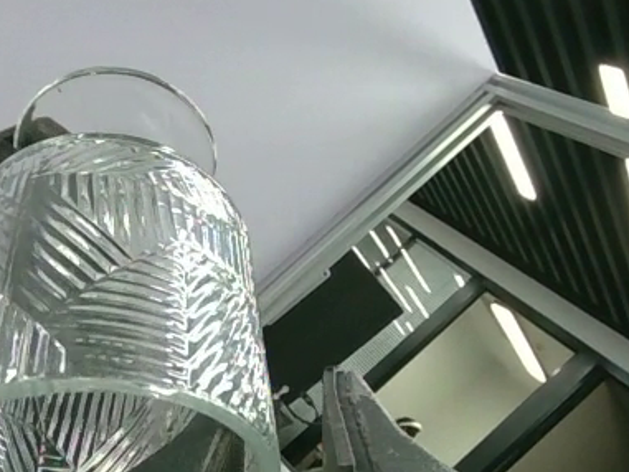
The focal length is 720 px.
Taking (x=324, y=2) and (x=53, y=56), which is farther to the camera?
(x=324, y=2)

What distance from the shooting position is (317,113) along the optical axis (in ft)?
2.60

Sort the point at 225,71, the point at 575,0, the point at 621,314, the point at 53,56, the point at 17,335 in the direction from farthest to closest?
the point at 621,314
the point at 575,0
the point at 225,71
the point at 53,56
the point at 17,335

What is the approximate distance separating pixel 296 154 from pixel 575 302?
3.36 metres

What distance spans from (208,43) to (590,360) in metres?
3.45

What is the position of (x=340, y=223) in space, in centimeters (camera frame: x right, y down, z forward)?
(3.1, -1.4, 86.3)

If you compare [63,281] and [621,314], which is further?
[621,314]

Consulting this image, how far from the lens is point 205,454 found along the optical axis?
102mm

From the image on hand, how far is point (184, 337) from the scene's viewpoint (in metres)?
0.12

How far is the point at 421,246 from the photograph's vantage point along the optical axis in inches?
171.11

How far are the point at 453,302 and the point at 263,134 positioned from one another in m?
3.45

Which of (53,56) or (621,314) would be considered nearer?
(53,56)

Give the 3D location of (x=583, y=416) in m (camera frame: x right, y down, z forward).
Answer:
(1.384, 0.934, 3.649)

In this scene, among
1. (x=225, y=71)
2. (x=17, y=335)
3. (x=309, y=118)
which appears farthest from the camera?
(x=309, y=118)

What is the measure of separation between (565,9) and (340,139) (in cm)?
209.7

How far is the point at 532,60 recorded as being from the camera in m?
2.95

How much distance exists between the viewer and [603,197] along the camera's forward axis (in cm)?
315.0

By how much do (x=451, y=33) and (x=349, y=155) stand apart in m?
0.18

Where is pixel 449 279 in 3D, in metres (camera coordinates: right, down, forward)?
(0.781, 0.260, 4.170)

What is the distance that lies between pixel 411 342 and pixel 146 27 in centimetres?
361.2

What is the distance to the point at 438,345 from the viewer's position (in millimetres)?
4063

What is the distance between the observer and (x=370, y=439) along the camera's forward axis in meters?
0.10

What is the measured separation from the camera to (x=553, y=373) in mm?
3740
